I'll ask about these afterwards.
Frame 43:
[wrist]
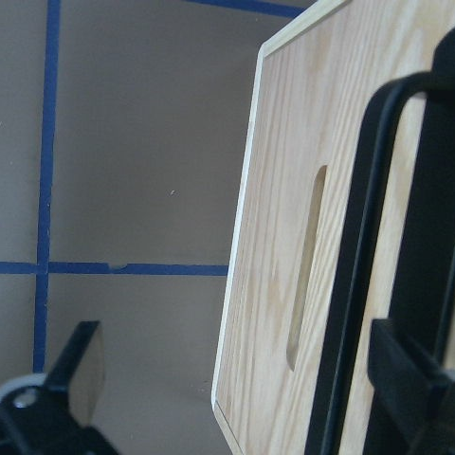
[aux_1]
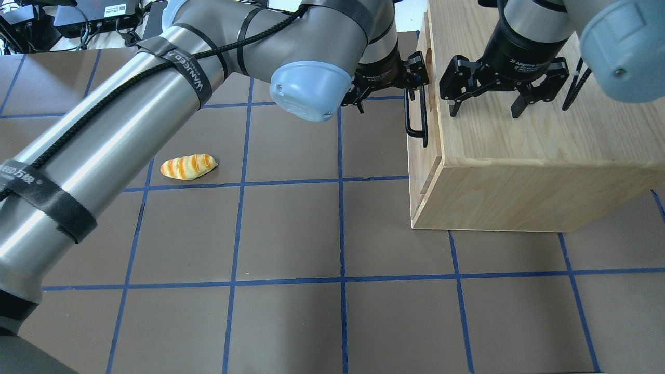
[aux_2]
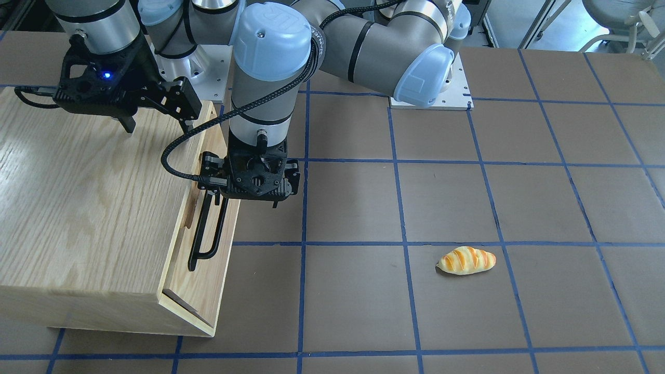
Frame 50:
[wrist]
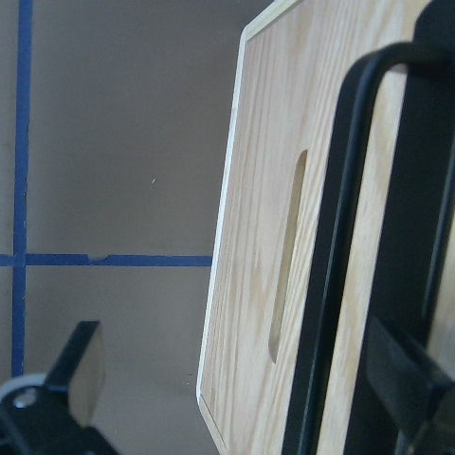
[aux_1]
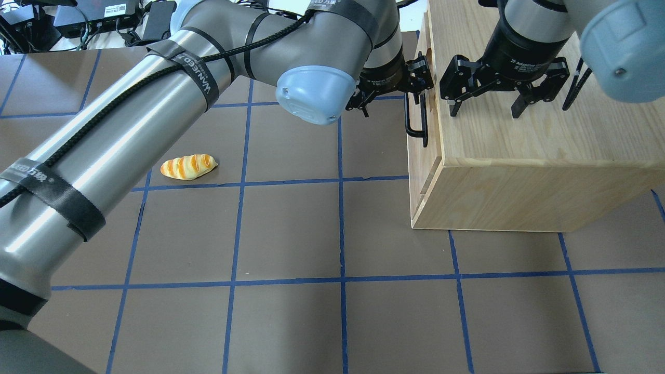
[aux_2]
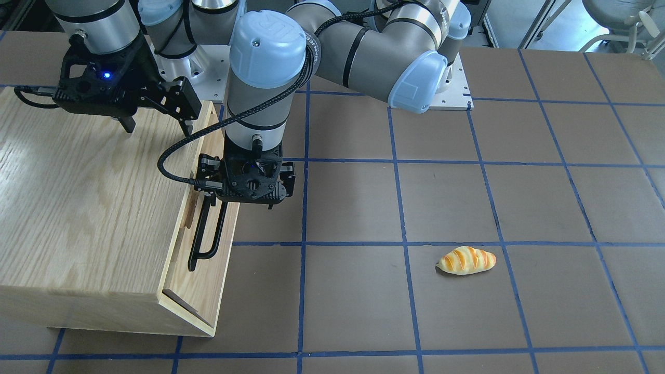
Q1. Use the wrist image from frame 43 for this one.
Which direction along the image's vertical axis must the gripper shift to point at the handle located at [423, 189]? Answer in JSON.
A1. {"result": "up"}

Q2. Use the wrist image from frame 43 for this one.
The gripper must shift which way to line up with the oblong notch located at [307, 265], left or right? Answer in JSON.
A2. {"result": "right"}

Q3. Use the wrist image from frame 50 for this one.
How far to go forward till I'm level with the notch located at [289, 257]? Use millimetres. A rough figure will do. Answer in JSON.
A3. {"result_mm": 93}

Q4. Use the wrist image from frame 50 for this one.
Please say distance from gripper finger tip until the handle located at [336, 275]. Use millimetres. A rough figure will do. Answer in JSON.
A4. {"result_mm": 43}

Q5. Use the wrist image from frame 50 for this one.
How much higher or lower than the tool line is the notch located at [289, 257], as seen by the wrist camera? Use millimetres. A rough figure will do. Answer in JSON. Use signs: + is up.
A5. {"up_mm": 2}

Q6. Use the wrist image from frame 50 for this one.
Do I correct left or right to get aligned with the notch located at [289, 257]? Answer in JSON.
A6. {"result": "right"}

